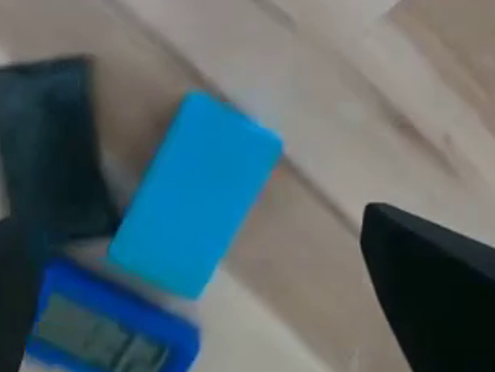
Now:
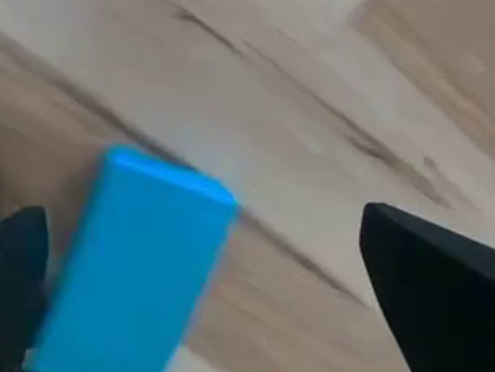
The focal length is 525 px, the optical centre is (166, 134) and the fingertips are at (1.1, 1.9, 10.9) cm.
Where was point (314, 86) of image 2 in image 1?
[355, 64]
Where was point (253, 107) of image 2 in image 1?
[304, 75]
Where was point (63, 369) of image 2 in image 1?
[132, 263]
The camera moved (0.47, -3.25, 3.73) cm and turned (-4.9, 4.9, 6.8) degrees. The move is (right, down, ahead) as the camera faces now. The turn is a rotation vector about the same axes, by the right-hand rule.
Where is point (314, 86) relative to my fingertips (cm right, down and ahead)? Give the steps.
In image 1: (355, 64)
Lens distortion: small
Corrected for the turn = (355, 64) rotated by (4.9, -4.9, -6.8) degrees = (296, 1)
Parallax in y = 1 − 86 = -85 px
Pixels from centre = 1 − 134 = -133 px
Depth = (focal length × move down − pixels from centre × move ahead) / parallax = (525 × (-3.25) − (-133) × 3.73) / (-85) = (-1706.25 − (-496.09)) / (-85) = -1210.16 / (-85) = 14.2 cm
Right of the camera = (x − centre x) × depth / focal length = (314 − 166) × 14.2 / 525 = 4.0 cm
Down from the camera = (y − centre y) × depth / focal length = (86 − 134) × 14.2 / 525 = -1.3 cm
Offset = (right, down, depth) − fingertips = (4.0, -1.3, 14.2) − (1.1, 1.9, 10.9) = (2.9, -3.2, 3.3) cm
Would closing now pinch that exact spot? no
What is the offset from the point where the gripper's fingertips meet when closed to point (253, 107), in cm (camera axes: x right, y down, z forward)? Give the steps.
In image 1: (304, 75)
Lens distortion: small
Corrected for the turn = (304, 75) rotated by (4.9, -4.9, -6.8) degrees = (248, 17)
Parallax in y = 17 − 107 = -90 px
Pixels from centre = 17 − 134 = -117 px
Depth = (focal length × move down − pixels from centre × move ahead) / parallax = (525 × (-3.25) − (-117) × 3.73) / (-90) = (-1706.25 − (-436.41)) / (-90) = -1269.84 / (-90) = 14.1 cm
Right of the camera = (x − centre x) × depth / focal length = (253 − 166) × 14.1 / 525 = 2.3 cm
Down from the camera = (y − centre y) × depth / focal length = (107 − 134) × 14.1 / 525 = -0.7 cm
Offset = (right, down, depth) − fingertips = (2.3, -0.7, 14.1) − (1.1, 1.9, 10.9) = (1.2, -2.6, 3.2) cm
Would closing now pinch that exact spot? no
